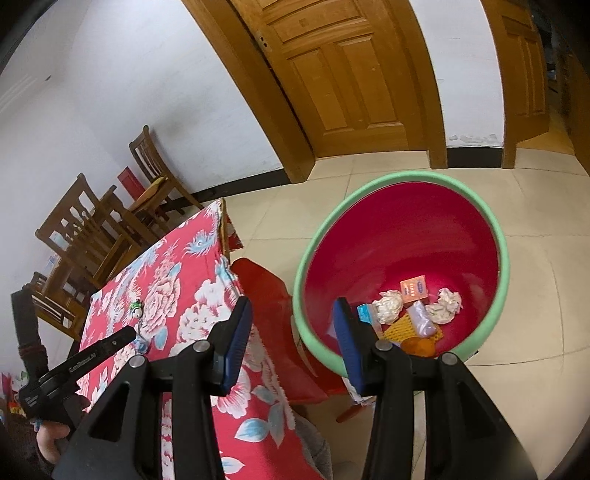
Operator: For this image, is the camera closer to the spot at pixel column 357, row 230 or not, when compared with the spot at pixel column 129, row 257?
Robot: Yes.
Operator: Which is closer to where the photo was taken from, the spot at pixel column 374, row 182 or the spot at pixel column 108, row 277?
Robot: The spot at pixel column 374, row 182.
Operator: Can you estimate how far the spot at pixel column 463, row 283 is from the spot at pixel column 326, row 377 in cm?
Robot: Around 29.9 centimeters.
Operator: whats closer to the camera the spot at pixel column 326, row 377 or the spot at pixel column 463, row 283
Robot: The spot at pixel column 463, row 283.
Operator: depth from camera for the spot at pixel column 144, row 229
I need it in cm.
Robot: Around 131.3 centimeters.
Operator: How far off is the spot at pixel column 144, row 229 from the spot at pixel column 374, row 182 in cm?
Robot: Around 152.6 centimeters.
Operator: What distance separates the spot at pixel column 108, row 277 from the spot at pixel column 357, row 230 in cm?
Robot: Around 131.7 centimeters.
